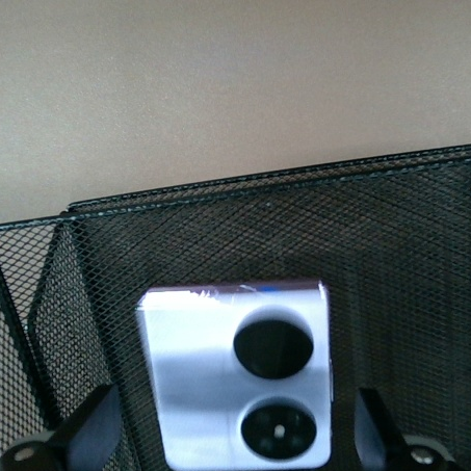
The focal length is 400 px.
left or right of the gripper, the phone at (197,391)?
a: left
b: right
a: left
